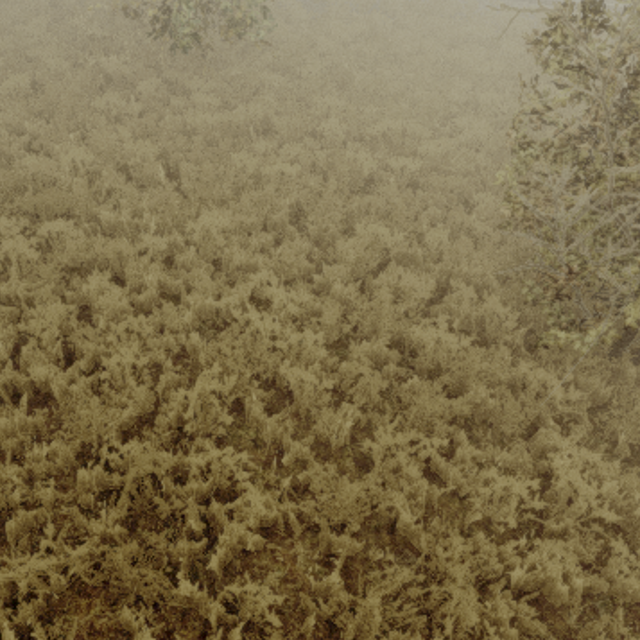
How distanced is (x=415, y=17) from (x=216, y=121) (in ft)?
26.8

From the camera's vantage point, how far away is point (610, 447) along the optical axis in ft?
21.1

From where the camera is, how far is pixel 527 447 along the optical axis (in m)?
6.26

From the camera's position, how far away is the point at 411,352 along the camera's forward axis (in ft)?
22.9

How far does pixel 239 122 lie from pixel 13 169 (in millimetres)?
3839

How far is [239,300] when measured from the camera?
6.79 m

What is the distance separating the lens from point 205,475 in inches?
214

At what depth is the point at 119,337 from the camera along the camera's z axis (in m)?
6.48

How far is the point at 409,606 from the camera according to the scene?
4515 mm

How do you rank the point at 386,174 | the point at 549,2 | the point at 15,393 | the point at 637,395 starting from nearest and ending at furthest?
the point at 15,393 → the point at 637,395 → the point at 386,174 → the point at 549,2

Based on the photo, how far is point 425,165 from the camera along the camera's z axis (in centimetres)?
951

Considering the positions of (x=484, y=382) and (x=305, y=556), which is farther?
(x=484, y=382)

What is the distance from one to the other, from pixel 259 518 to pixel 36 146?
285 inches

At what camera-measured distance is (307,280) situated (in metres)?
7.66

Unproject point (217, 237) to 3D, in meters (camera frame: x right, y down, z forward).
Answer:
(-1.35, -1.09, 7.29)

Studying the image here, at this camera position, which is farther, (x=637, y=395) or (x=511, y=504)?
(x=637, y=395)

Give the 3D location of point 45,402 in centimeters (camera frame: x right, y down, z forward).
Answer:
(-286, 85, 572)

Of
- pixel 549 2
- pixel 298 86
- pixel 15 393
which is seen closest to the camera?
pixel 15 393

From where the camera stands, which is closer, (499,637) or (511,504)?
(499,637)

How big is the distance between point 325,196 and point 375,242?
1.12 m

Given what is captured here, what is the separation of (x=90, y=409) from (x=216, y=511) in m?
1.55

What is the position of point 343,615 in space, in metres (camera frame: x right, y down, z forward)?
(0.14, 2.17, 4.46)

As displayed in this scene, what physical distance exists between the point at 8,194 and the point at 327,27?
32.8 ft
